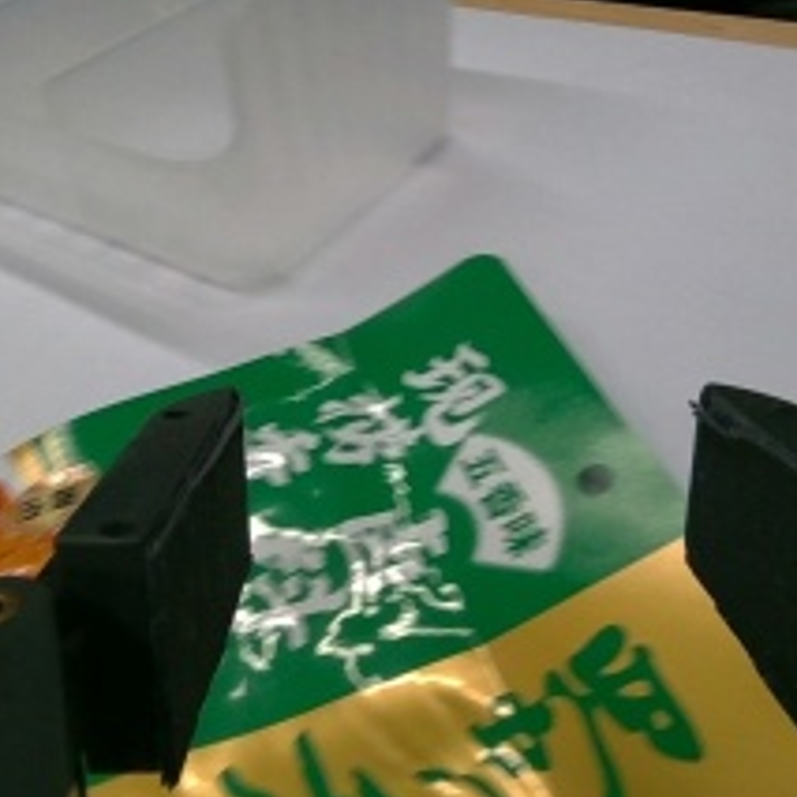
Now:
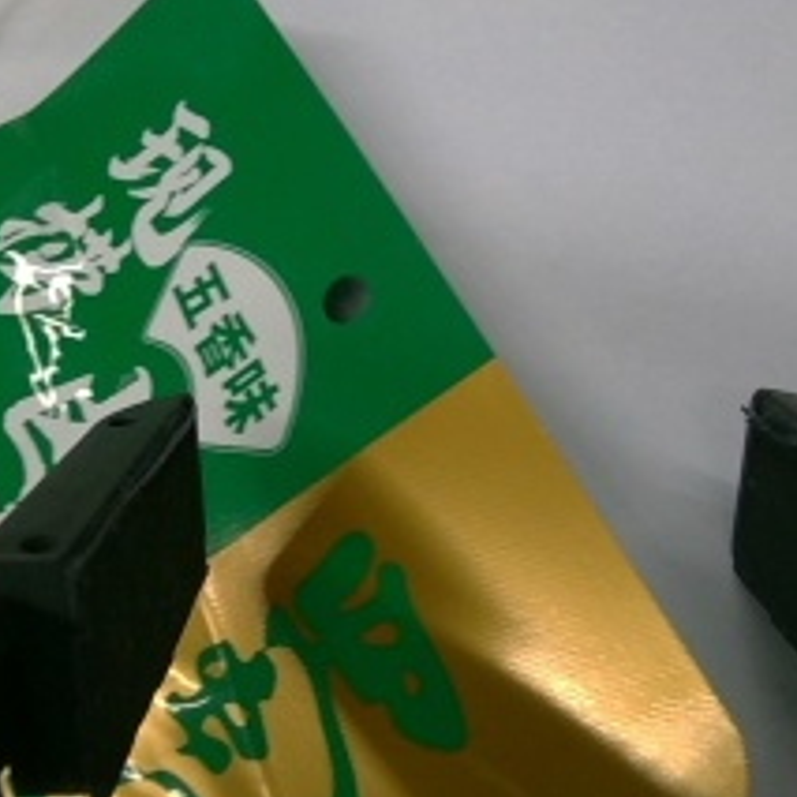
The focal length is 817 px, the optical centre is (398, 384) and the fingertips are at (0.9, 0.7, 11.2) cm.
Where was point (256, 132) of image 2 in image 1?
[520, 369]
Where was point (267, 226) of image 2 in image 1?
[532, 428]
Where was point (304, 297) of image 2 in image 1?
[563, 476]
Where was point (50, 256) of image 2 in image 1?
[360, 429]
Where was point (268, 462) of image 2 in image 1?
[542, 577]
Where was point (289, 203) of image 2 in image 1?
[548, 416]
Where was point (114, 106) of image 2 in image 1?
[408, 338]
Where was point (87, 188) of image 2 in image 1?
[387, 389]
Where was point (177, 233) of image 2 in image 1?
[461, 426]
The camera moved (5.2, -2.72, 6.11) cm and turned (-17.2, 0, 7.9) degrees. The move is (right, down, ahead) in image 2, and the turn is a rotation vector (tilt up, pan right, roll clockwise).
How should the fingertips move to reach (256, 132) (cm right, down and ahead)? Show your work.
In image 1: (520, 369)
Lens distortion: small
Without the rotation = (520, 369) rotated by (17.2, 0, -7.9) degrees = (506, 97)
Parallax in x = 506 - 256 = 250 px
Pixels from centre = 506 - 398 = 108 px
Depth = (focal length × move right - pixels from centre × move ahead) / parallax = (817 × 5.2 - 108 × 6.11) / 250 = (4248.4 - 659.88) / 250 = 3588.52 / 250 = 14.4 cm
Right of the camera = (x - centre x) × depth / focal length = (256 - 398) × 14.4 / 817 = -2.5 cm
Down from the camera = (y - centre y) × depth / focal length = (132 - 384) × 14.4 / 817 = -4.4 cm
Offset = (right, down, depth) - fingertips = (-2.5, -4.4, 14.4) - (0.9, 0.7, 11.2) = (-3.4, -5.1, 3.2) cm
Would closing now pinch that exact spot? no
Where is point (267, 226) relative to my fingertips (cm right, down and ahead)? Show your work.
In image 1: (532, 428)
Lens distortion: small
Without the rotation = (532, 428) rotated by (17.2, 0, -7.9) degrees = (524, 159)
Parallax in x = 524 - 267 = 257 px
Pixels from centre = 524 - 398 = 126 px
Depth = (focal length × move right - pixels from centre × move ahead) / parallax = (817 × 5.2 - 126 × 6.11) / 257 = (4248.4 - 769.86) / 257 = 3478.54 / 257 = 13.5 cm
Right of the camera = (x - centre x) × depth / focal length = (267 - 398) × 13.5 / 817 = -2.2 cm
Down from the camera = (y - centre y) × depth / focal length = (226 - 384) × 13.5 / 817 = -2.6 cm
Offset = (right, down, depth) - fingertips = (-2.2, -2.6, 13.5) - (0.9, 0.7, 11.2) = (-3.1, -3.3, 2.3) cm
Would closing now pinch that exact spot? no
